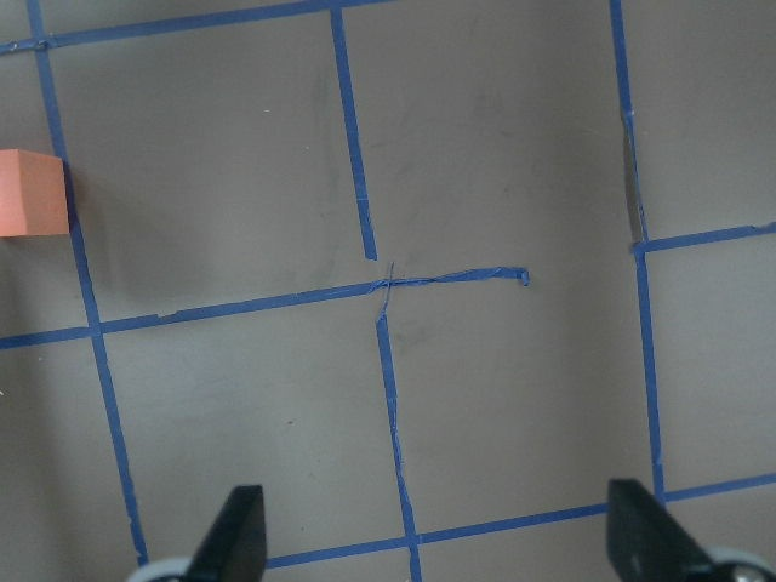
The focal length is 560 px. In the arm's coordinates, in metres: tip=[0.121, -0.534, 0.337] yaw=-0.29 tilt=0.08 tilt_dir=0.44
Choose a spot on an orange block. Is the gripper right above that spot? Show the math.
Orange block: at (33, 203)
Where the gripper would land: (384, 339)
Gap right in the picture ≈ -0.264 m
Gap up in the picture ≈ 0.119 m
Picture right, in the arm's axes = (cos(yaw), sin(yaw)) = (cos(-0.29), sin(-0.29)) = (0.958, -0.286)
Picture up, in the arm's axes = (-sin(yaw), cos(yaw)) = (0.286, 0.958)
Move = gap right × picture right + gap up × picture up = -0.264 × (0.958, -0.286) + 0.119 × (0.286, 0.958) = (-0.219, 0.190) m
Target = tip + move = (0.121, -0.534) + (-0.219, 0.190) = (-0.098, -0.344) m
Distance to move = √((-0.219)² + 0.190²) = 0.290 m
Lined up (within 0.02 m)? 0.290 ≥ 0.02, so no
